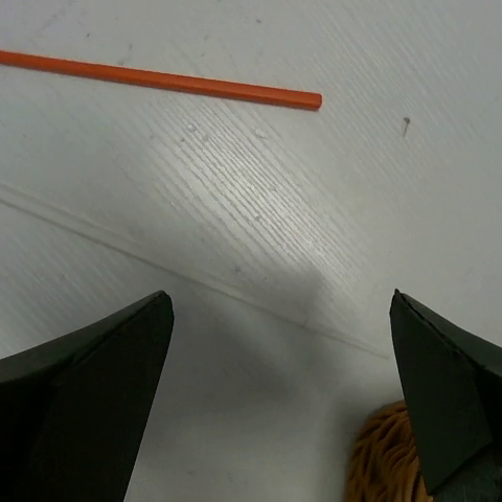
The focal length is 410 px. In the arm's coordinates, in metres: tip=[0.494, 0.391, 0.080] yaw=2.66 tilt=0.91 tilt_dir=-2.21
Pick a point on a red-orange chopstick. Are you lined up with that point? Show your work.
Red-orange chopstick: pixel (303, 99)
Where the gripper would land if lowered vertically: (263, 291)
Gap right in the picture ≈ 0.017 m
Gap up in the picture ≈ 0.095 m
Picture right, in the arm's axes = (cos(yaw), sin(yaw)) = (cos(2.66), sin(2.66)) = (-0.886, 0.463)
Picture up, in the arm's axes = (-sin(yaw), cos(yaw)) = (-0.463, -0.886)
Move = gap right * picture right + gap up * picture up = 0.017 * (-0.886, 0.463) + 0.095 * (-0.463, -0.886) = (-0.059, -0.076) m
New position = tip + move = (0.494, 0.391) + (-0.059, -0.076) = (0.435, 0.315) m
Distance to move = sqrt((-0.059)^2 + (-0.076)^2) = 0.096 m
Lined up (within 0.02 m)? 0.096 >= 0.02, so no
